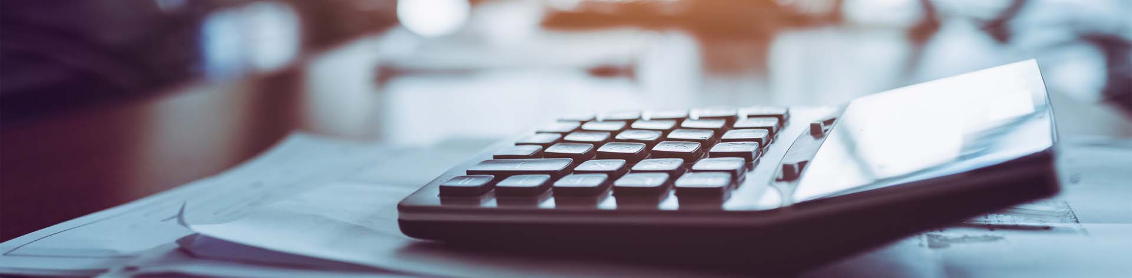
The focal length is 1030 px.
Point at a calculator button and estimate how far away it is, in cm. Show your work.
Location: (521, 167)
Opposite edges: (467, 168), (573, 162)
Apparent size = √((573 - 467)² + (168 - 162)²) = 106 px
Real size ≈ 2.5 cm
Depth = focal length × real size / apparent size = 1030 × 2.5 / 106 = 24.3 cm
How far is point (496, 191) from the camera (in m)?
0.228
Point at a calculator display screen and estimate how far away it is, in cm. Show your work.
Location: (932, 130)
Opposite edges: (805, 168), (1045, 98)
Apparent size = √((1045 - 805)² + (168 - 98)²) = 250 px
Real size ≈ 5.6 cm
Depth = focal length × real size / apparent size = 1030 × 5.6 / 250 = 23.1 cm
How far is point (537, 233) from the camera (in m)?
0.218
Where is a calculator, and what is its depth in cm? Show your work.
Location: (750, 178)
Opposite edges: (402, 214), (1054, 141)
Apparent size = √((1054 - 402)² + (214 - 141)²) = 656 px
Real size ≈ 14.1 cm
Depth = focal length × real size / apparent size = 1030 × 14.1 / 656 = 22.1 cm
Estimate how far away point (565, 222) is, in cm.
21.6
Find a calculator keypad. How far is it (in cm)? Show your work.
Location: (631, 157)
Opposite edges: (440, 184), (783, 126)
Apparent size = √((783 - 440)² + (184 - 126)²) = 348 px
Real size ≈ 8.6 cm
Depth = focal length × real size / apparent size = 1030 × 8.6 / 348 = 25.5 cm
